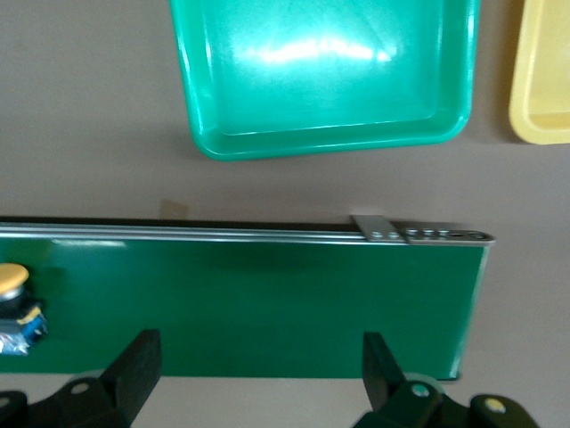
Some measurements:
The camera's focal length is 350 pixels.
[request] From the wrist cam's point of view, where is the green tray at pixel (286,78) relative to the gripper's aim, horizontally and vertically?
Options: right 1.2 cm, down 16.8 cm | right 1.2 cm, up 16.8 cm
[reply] right 1.2 cm, up 16.8 cm
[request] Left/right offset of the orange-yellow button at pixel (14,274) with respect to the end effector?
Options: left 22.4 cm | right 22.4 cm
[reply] left 22.4 cm
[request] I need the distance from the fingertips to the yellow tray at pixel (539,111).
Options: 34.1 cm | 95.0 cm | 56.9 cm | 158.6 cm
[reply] 34.1 cm
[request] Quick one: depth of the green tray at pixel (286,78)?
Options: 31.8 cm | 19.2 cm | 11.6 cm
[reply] 31.8 cm
